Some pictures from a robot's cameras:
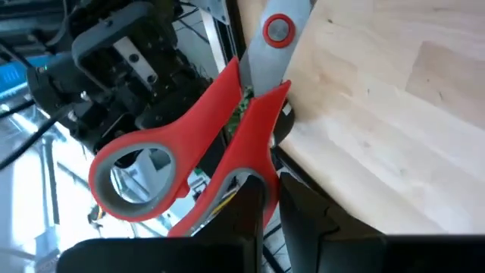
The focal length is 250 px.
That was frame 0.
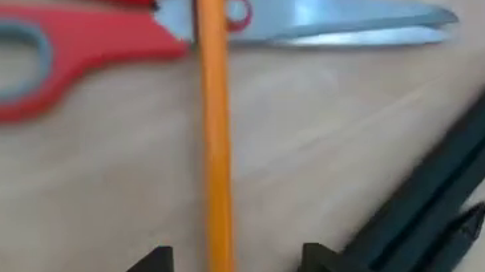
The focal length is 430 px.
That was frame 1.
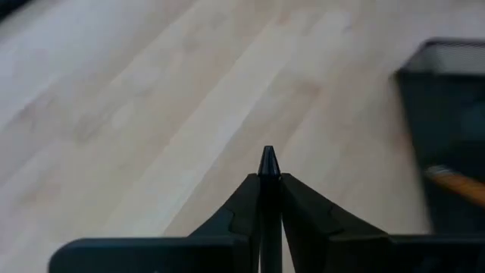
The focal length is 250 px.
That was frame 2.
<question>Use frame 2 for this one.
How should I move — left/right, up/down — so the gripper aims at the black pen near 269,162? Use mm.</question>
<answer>Right 0 millimeters, up 10 millimeters.</answer>
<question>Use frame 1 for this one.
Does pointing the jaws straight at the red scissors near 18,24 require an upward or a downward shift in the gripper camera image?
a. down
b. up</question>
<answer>b</answer>
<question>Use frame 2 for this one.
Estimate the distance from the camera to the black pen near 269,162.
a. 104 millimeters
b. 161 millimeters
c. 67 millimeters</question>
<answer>a</answer>
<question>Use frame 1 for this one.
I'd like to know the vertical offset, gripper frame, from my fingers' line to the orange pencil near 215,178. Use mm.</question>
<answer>Up 13 millimeters.</answer>
